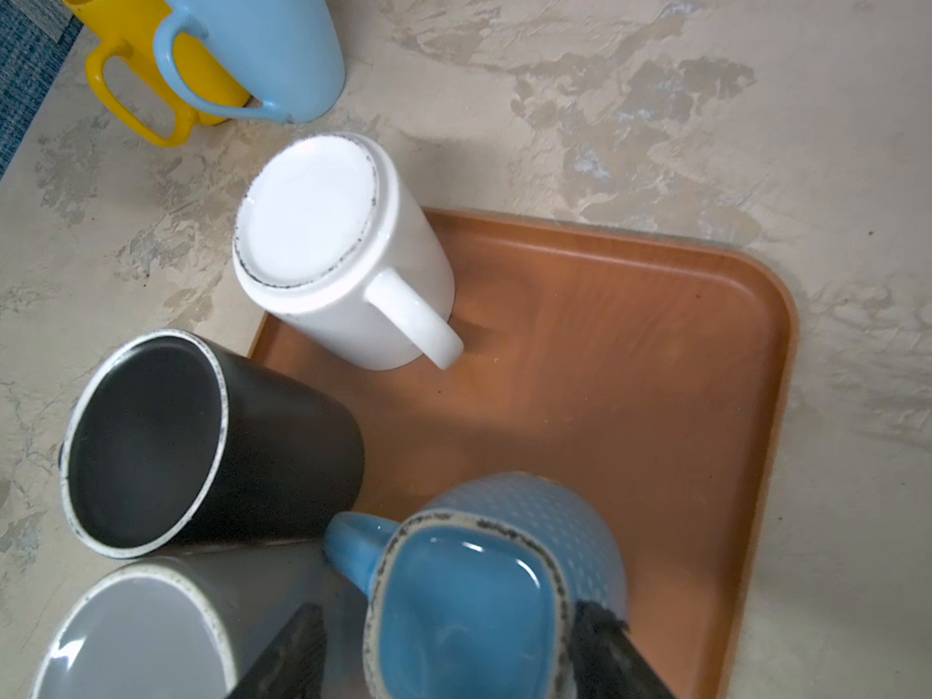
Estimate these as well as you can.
The gripper tips — how far from the black mug at pixel (142, 439)? Tell me briefly.

Something like 0.137 m.

The gripper tips — how far from the grey mug at pixel (136, 662)? Tell me briefly.

Something like 0.093 m.

